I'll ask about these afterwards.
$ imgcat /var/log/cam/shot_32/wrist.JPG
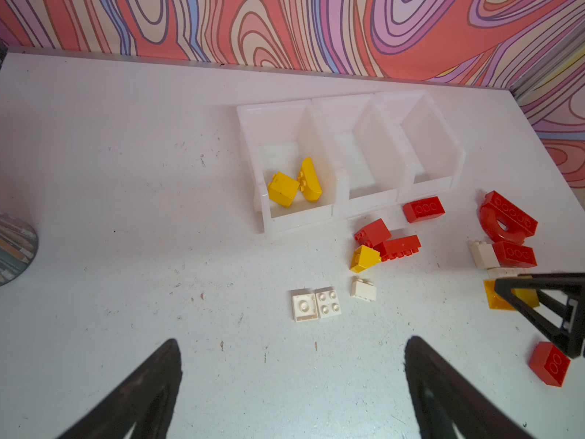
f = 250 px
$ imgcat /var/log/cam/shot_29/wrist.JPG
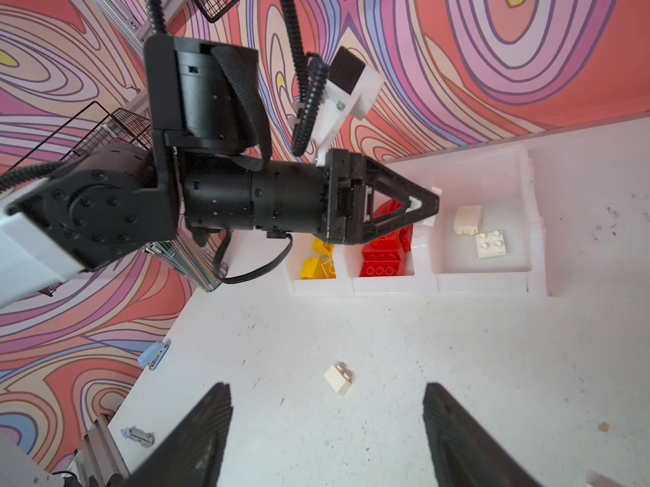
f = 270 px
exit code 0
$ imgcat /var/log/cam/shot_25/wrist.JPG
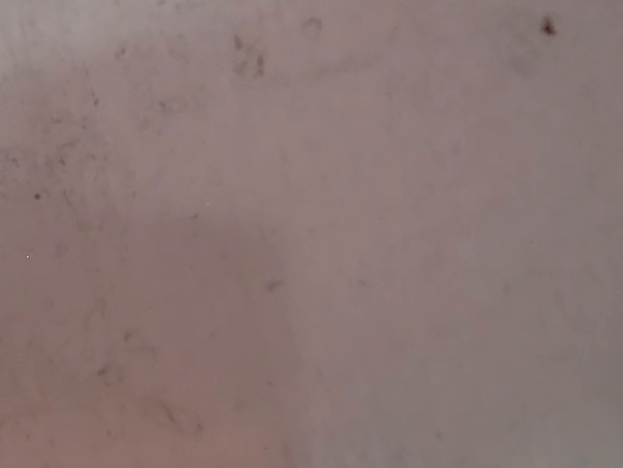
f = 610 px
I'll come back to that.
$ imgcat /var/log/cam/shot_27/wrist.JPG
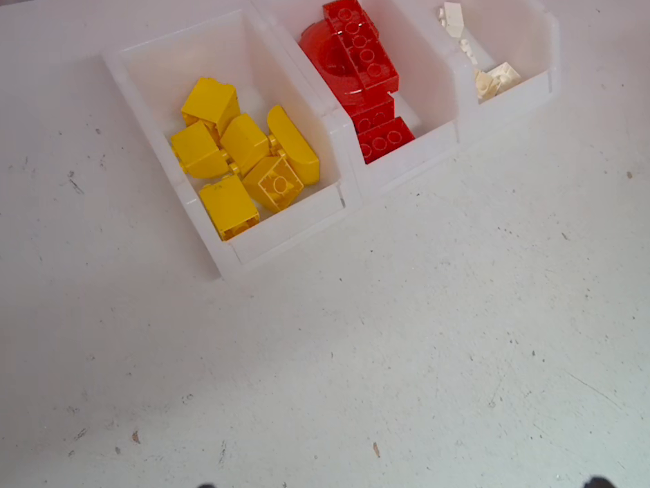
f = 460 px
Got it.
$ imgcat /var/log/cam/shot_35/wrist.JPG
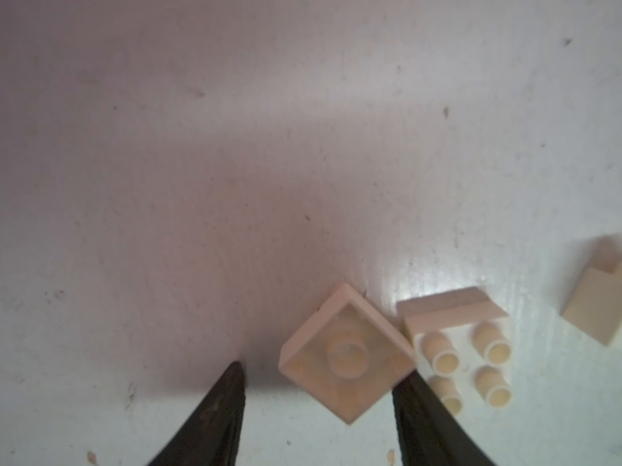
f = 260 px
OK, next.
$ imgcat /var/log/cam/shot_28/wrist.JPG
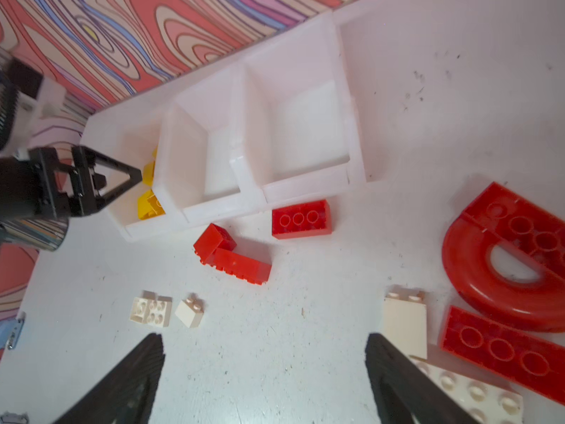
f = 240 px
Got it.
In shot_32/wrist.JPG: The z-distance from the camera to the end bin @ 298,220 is 35.5 cm.
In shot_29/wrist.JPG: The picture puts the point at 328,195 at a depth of 21.5 cm.
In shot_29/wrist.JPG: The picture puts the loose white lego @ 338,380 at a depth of 36.6 cm.
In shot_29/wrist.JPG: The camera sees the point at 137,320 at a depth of 70.9 cm.
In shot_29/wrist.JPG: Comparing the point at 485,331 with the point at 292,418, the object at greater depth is the point at 292,418.
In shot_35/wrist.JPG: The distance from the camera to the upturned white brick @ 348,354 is 8.5 cm.
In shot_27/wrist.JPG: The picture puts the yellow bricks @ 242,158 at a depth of 40.4 cm.
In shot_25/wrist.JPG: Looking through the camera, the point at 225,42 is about 9.9 cm away.
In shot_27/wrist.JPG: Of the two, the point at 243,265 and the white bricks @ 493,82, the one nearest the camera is the point at 243,265.
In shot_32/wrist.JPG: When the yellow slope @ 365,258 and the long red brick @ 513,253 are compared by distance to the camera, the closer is the yellow slope.
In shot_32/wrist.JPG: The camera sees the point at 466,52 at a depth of 59.0 cm.
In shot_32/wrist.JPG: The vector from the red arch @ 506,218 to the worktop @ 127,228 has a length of 65.0 cm.
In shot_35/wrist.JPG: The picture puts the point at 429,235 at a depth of 8.5 cm.
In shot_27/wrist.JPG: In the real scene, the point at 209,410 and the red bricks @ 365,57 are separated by 29.7 cm, point to point.
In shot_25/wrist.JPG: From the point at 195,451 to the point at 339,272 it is 3.6 cm.
